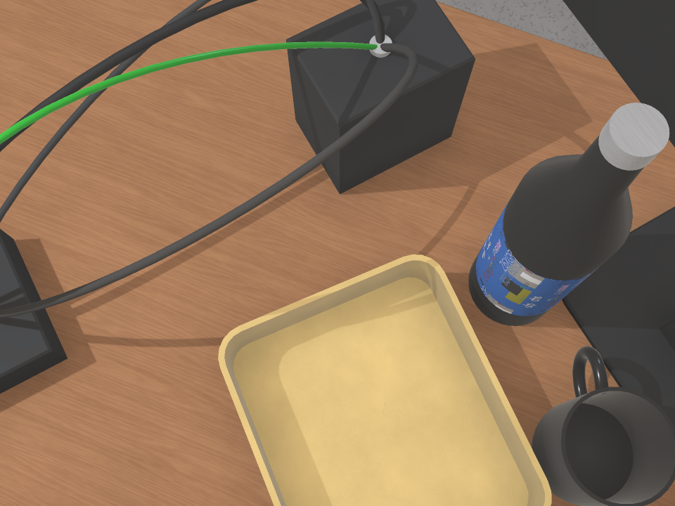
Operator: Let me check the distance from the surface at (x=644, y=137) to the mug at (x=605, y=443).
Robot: 33.1 cm
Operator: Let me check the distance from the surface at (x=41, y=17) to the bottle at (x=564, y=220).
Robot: 55.8 cm
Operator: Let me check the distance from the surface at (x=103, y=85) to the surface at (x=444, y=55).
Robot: 26.7 cm
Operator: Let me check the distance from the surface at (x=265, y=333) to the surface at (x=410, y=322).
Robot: 12.4 cm
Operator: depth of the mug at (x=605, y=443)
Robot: 63.3 cm
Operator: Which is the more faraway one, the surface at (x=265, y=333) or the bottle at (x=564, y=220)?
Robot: the surface at (x=265, y=333)
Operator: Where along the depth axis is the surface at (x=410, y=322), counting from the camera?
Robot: 66.3 cm
